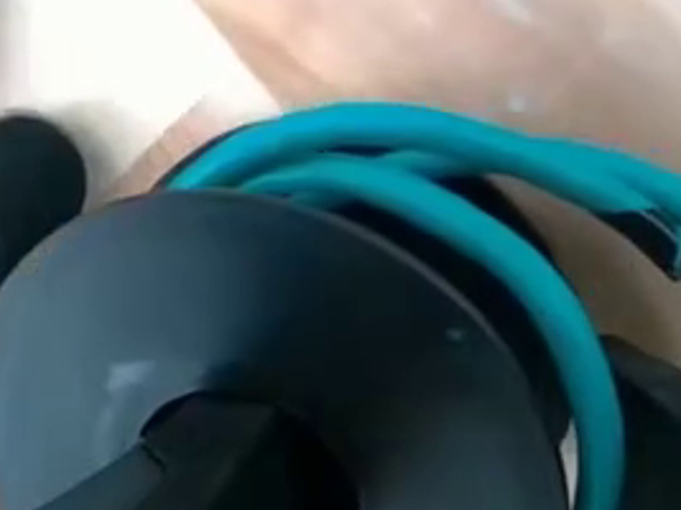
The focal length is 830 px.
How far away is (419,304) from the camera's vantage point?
0.247 ft

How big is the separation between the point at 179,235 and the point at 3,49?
0.212 ft

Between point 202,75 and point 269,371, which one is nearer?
point 269,371

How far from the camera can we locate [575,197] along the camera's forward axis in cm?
8.9

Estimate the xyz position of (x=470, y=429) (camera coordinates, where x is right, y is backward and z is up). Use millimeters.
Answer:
(12, -77, -16)

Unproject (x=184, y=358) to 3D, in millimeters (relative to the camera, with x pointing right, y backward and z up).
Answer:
(-15, -82, -10)

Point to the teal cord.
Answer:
(575,337)

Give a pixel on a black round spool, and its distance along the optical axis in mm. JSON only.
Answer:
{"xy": [276, 386], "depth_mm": 82}

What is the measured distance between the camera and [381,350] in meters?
0.077

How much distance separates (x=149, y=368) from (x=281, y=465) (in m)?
0.017

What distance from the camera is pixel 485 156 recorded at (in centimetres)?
8.9

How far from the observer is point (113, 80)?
0.122 m

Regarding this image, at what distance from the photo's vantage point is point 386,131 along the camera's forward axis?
0.292 ft

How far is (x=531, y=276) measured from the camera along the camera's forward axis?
3.24 inches

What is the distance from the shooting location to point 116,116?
0.123 metres

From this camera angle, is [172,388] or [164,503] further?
[172,388]

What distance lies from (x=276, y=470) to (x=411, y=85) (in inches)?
2.14

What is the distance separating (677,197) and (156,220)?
55 mm

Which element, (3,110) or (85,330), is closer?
(85,330)
